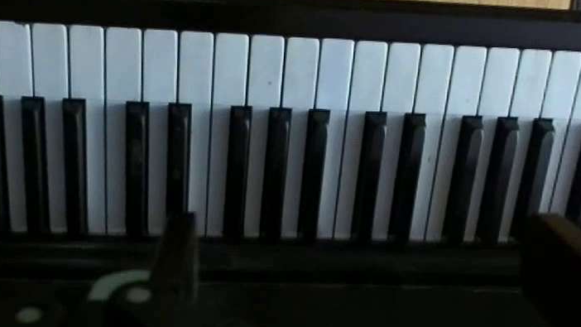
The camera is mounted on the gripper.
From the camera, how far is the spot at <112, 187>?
The depth is 41.7 centimeters.
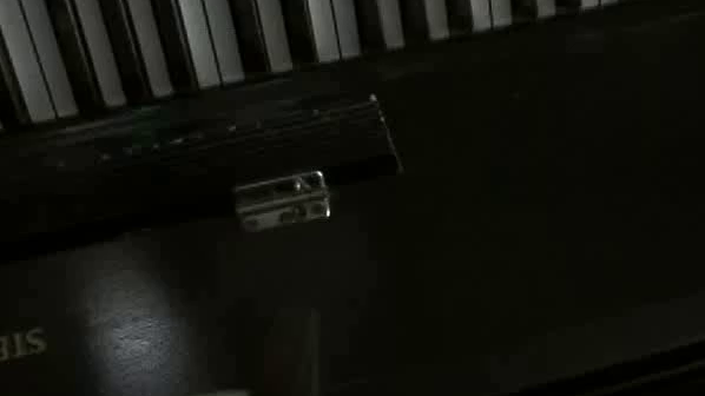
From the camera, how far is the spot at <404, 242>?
The depth is 39.4 centimeters.
